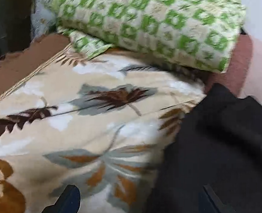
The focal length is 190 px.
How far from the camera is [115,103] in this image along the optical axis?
0.354m

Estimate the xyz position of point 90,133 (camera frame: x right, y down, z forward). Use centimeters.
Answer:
(-6.4, 4.1, 28.4)

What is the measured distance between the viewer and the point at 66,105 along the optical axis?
0.324 meters

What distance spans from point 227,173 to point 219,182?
0.015 metres

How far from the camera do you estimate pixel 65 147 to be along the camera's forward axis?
25.3 cm

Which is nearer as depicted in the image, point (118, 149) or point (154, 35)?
point (118, 149)

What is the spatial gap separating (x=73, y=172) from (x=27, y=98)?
20.1 cm

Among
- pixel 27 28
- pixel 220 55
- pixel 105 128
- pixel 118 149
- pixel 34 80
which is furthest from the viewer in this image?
pixel 27 28

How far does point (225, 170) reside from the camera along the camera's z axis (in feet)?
0.557

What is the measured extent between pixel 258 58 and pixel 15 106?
1.957ft

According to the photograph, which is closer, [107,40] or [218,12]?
[218,12]

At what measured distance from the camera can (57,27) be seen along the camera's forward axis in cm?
51.3

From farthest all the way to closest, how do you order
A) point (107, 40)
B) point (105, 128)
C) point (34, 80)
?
point (107, 40) > point (34, 80) > point (105, 128)

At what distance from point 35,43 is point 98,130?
15.07 inches

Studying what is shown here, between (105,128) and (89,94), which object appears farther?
(89,94)

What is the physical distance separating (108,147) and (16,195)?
5.86 inches

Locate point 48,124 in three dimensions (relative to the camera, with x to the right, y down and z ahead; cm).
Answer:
(-13.6, 2.5, 28.4)

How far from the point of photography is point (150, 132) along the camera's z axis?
1.013 ft

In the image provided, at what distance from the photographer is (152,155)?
0.275m

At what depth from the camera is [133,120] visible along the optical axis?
12.64 inches

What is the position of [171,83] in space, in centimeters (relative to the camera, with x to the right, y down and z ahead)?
(9.6, -5.6, 43.6)

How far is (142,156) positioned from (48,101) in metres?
0.206

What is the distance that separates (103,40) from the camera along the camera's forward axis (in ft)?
1.580
